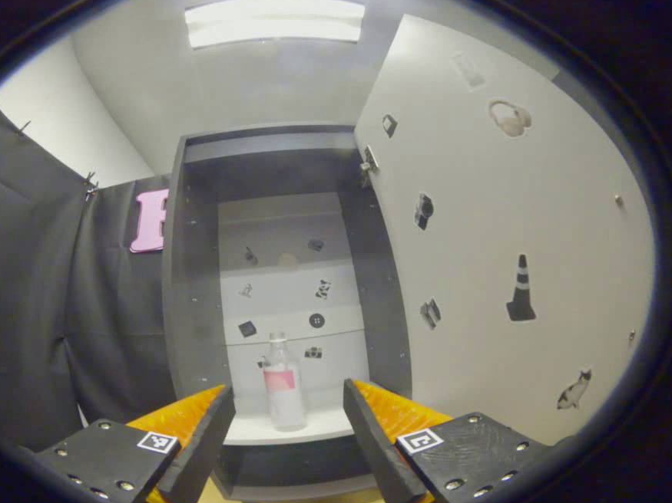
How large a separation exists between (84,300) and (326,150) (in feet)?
3.519

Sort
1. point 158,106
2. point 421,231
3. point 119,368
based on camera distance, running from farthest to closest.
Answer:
point 158,106 > point 119,368 > point 421,231

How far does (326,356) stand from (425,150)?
567mm

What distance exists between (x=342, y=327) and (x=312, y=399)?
23.0 cm

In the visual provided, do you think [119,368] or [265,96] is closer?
[119,368]

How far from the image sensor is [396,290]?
43.7 cm

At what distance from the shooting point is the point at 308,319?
615mm

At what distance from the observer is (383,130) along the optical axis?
363mm

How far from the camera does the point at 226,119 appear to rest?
187.3 centimetres

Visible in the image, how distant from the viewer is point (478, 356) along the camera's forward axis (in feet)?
0.692

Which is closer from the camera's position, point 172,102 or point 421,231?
point 421,231

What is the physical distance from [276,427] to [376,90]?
0.694m

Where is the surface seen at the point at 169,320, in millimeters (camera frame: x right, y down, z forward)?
(-232, 112, 276)

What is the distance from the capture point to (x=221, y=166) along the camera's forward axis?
1.503ft

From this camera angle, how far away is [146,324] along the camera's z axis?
0.637 m

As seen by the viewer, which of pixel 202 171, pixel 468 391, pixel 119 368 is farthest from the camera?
pixel 119 368

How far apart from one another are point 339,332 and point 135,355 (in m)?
0.731

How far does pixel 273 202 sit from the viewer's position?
734 mm

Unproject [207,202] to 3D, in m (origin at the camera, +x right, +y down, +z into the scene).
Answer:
(-0.332, -0.152, 0.572)

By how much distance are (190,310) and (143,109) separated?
2370mm

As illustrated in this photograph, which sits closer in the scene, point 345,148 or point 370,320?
point 345,148

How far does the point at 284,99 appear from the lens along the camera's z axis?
5.854ft

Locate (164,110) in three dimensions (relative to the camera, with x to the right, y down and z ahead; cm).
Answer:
(-146.1, -153.3, 148.4)
